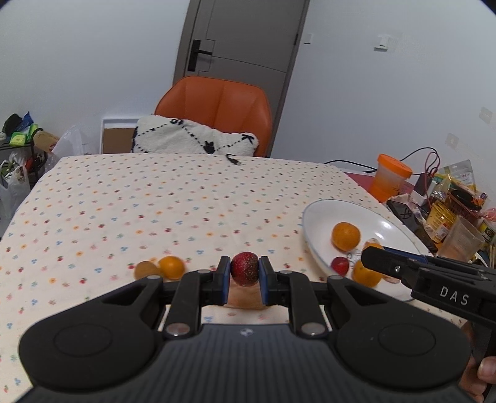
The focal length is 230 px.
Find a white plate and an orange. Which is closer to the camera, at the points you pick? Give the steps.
White plate: at (322, 214), depth ~ 33.8 cm
Orange: at (345, 237), depth ~ 28.9 cm
Compare the depths: 28.9 < 33.8
Answer: orange
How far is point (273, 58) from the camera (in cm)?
150.2
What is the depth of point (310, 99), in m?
1.45
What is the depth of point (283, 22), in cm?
133.5
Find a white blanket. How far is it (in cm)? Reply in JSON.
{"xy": [162, 135], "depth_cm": 76.6}
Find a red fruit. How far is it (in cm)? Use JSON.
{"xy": [243, 265], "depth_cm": 14.9}
